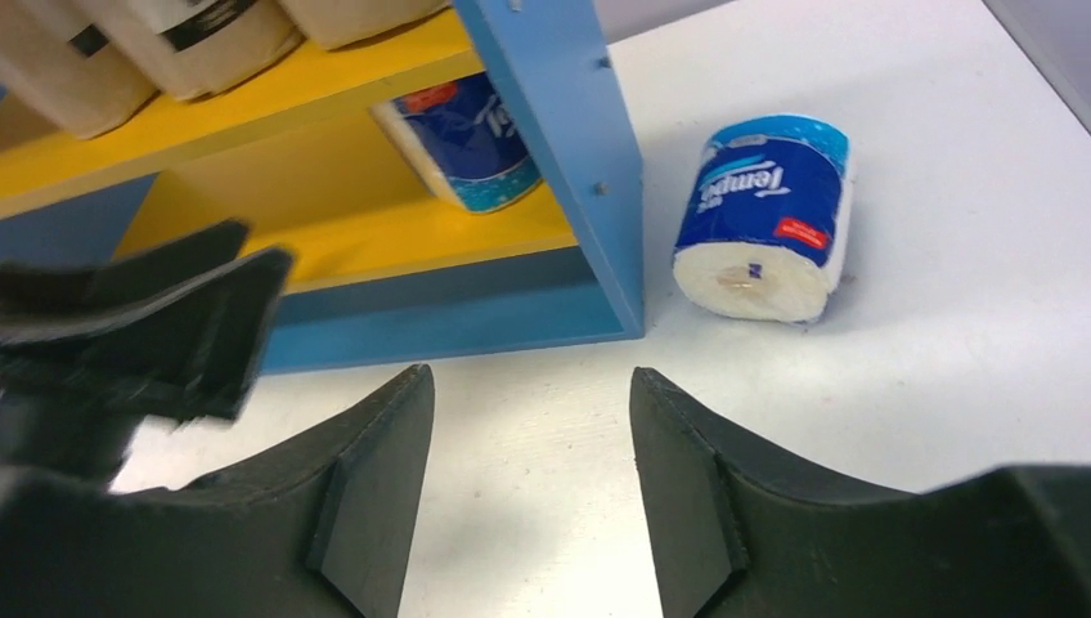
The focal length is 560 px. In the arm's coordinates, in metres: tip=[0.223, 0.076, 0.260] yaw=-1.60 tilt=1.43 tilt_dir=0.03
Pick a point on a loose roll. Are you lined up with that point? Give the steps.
Loose roll: at (767, 216)
Going straight down, the gripper lands at: (686, 535)
Error right in the image ≈ 0.085 m
Error up in the image ≈ 0.162 m
Image right, in the arm's axes = (cos(yaw), sin(yaw)) = (cos(-1.60), sin(-1.60)) = (-0.029, -1.000)
Image up, in the arm's axes = (-sin(yaw), cos(yaw)) = (1.000, -0.029)
Move = error right × image right + error up × image up = 0.085 × (-0.029, -1.000) + 0.162 × (1.000, -0.029) = (0.160, -0.090) m
New position = tip + move = (0.223, 0.076) + (0.160, -0.090) = (0.383, -0.014) m
Distance to move = √(0.160² + (-0.090)²) = 0.184 m
Lined up (within 0.02 m)? 0.184 ≥ 0.02, so no
